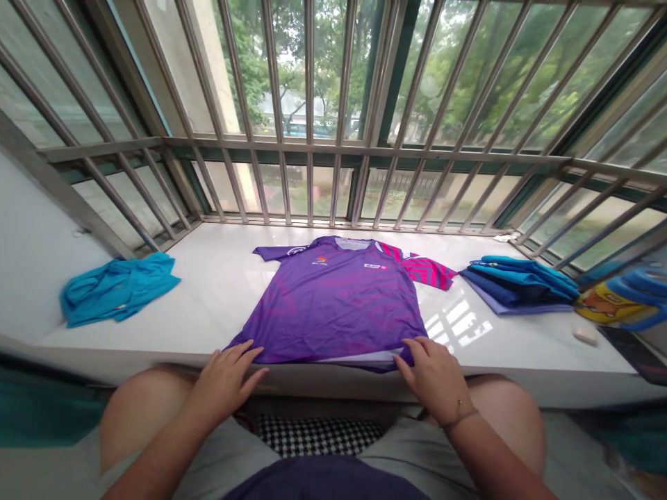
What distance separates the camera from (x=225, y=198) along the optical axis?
2244mm

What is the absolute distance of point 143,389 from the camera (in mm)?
444

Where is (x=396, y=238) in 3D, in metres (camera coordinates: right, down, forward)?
(0.279, -0.071, 0.969)

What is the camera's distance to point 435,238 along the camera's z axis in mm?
976

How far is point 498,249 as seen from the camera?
0.935 metres

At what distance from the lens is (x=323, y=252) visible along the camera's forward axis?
32.97 inches

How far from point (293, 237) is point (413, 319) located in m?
0.678

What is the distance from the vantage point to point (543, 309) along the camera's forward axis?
652mm

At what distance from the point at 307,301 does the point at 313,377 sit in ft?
1.177

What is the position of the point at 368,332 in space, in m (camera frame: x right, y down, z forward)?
(0.087, 0.275, 0.556)

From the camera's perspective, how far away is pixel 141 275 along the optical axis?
2.123 ft

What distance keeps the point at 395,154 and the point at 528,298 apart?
0.710 meters

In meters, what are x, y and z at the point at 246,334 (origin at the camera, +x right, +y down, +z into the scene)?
(-0.209, 0.267, 0.530)

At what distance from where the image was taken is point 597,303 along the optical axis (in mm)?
617

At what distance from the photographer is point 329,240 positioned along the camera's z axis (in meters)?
0.892

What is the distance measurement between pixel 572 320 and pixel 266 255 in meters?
0.974
